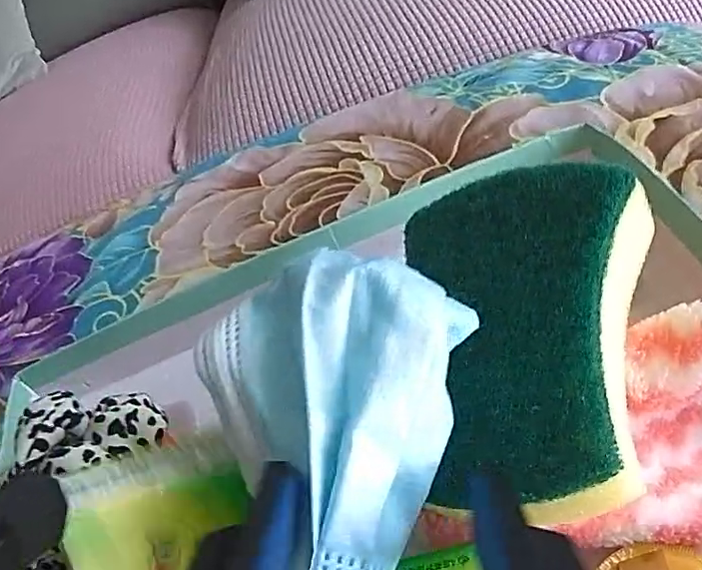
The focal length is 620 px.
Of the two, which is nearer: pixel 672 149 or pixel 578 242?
pixel 578 242

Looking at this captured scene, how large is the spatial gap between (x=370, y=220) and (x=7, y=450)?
18.8 cm

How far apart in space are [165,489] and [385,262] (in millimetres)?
86

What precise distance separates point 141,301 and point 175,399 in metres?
0.08

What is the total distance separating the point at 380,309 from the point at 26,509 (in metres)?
0.09

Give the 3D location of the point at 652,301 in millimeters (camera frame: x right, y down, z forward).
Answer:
(111, 5, 207)

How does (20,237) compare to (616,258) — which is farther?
(20,237)

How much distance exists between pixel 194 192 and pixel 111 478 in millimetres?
247

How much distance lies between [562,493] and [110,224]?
1.145 feet

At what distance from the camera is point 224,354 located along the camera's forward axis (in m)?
0.14

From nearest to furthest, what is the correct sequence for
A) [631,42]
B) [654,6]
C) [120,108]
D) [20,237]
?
[631,42]
[654,6]
[20,237]
[120,108]

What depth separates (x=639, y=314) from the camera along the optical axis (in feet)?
0.68

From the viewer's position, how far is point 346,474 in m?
0.11

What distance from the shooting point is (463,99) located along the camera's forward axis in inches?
13.88

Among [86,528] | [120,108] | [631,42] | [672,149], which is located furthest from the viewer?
[120,108]

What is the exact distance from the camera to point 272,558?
0.09 metres

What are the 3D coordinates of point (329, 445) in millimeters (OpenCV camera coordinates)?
(-4, 32, 118)

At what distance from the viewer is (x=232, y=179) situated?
1.218 feet

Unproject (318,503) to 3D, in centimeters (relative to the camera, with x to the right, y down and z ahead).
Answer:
(-0.7, 4.2, 11.2)

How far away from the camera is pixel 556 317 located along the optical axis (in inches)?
5.70

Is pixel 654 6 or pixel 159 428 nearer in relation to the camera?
pixel 159 428

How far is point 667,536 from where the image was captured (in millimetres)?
138

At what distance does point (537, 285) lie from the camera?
0.501 ft
